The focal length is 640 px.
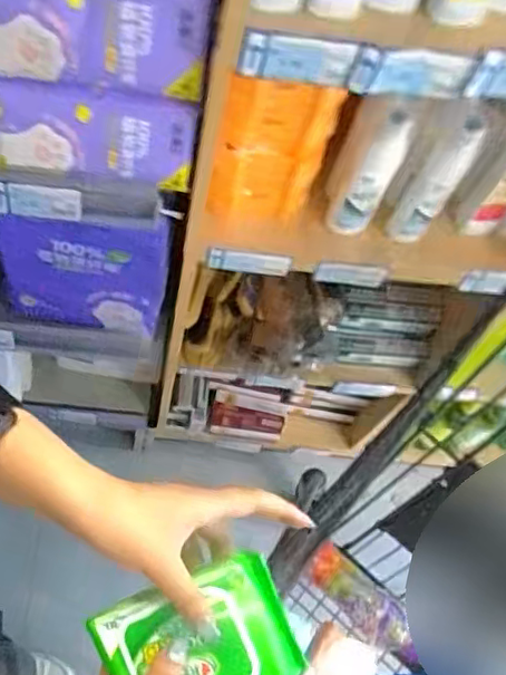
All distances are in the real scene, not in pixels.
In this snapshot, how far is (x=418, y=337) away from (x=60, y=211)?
62.3cm

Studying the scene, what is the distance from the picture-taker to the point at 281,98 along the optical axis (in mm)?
709

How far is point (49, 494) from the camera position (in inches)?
14.09

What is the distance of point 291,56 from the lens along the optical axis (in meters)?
0.598

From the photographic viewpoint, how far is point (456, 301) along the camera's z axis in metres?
1.106

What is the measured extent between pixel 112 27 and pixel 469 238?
465 mm

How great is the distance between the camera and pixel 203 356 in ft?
3.395

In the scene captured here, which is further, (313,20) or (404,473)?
(404,473)

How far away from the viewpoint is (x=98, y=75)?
62.3 centimetres

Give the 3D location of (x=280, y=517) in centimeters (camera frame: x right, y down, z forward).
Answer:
(1.7, 11.6, 41.0)

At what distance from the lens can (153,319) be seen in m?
0.944

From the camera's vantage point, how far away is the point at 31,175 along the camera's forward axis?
2.297 ft

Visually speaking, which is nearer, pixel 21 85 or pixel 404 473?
pixel 21 85

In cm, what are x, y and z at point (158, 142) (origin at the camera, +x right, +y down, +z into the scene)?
(-9.7, -17.3, 68.0)

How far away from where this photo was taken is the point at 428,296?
109.9 centimetres

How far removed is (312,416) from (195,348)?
0.462 metres

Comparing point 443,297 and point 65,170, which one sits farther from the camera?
point 443,297

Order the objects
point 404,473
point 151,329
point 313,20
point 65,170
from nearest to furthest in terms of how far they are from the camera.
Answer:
point 313,20
point 65,170
point 404,473
point 151,329

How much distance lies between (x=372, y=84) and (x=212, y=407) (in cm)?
81.2

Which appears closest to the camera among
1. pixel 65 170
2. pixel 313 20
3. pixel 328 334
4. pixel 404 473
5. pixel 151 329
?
pixel 313 20

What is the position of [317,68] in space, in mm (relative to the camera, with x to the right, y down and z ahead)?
(40, -197, 608)

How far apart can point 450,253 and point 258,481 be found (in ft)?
2.385

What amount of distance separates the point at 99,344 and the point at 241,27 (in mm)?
516
